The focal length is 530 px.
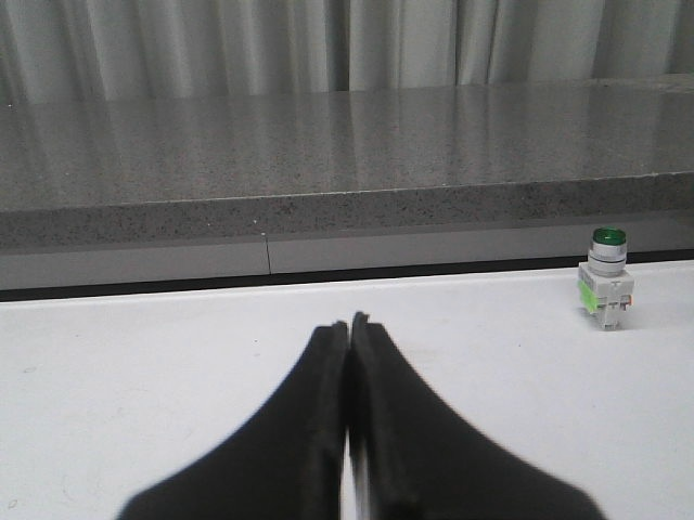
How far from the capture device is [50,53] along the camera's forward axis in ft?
3.486

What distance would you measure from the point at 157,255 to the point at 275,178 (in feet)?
0.462

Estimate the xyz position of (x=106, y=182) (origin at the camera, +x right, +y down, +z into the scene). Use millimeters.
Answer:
(-255, -57, 565)

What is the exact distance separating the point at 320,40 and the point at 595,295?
0.778m

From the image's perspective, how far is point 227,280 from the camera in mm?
551

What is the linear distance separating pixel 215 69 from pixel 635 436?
0.994 meters

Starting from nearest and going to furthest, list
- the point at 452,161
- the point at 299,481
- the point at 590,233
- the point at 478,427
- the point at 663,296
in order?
1. the point at 299,481
2. the point at 478,427
3. the point at 663,296
4. the point at 590,233
5. the point at 452,161

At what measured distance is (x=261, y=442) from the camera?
0.240 ft

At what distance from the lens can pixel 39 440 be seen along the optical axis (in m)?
0.361

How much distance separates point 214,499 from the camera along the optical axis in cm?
6.0

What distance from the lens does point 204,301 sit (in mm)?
518

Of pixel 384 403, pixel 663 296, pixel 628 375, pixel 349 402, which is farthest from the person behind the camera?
pixel 663 296

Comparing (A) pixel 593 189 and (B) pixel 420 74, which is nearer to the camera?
(A) pixel 593 189

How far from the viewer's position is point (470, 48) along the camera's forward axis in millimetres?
1049

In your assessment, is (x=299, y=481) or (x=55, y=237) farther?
(x=55, y=237)

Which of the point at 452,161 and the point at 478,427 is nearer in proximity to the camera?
the point at 478,427

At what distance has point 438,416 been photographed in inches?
3.17

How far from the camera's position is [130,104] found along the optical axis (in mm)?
1035

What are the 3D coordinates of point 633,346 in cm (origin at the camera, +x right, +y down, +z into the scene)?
(22.5, 8.7, 42.2)

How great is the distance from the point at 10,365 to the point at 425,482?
47.7 centimetres

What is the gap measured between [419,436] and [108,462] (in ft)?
1.088

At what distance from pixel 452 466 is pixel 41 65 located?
122.6 centimetres

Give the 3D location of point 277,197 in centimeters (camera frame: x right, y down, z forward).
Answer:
(-6.7, -3.6, 50.0)
